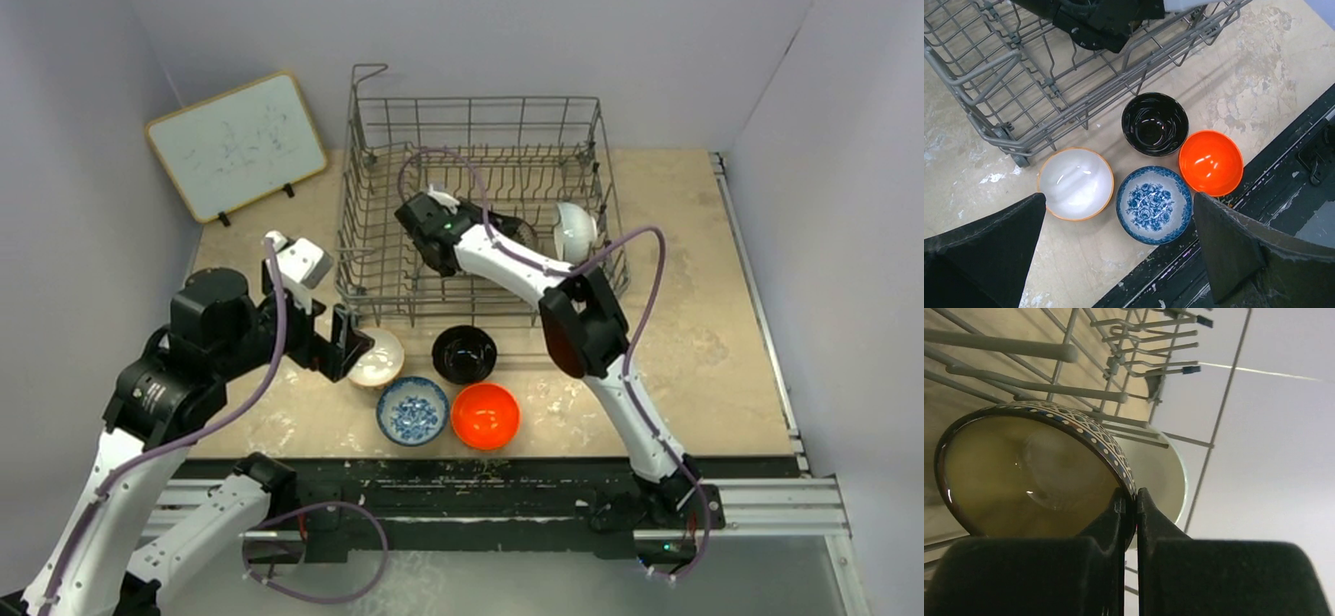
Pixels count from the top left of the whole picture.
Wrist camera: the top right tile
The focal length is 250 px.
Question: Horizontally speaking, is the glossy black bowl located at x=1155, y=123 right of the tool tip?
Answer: Yep

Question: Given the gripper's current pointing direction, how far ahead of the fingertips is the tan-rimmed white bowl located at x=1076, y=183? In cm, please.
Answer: Around 16.3 cm

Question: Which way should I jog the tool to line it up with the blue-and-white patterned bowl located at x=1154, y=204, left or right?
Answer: Right

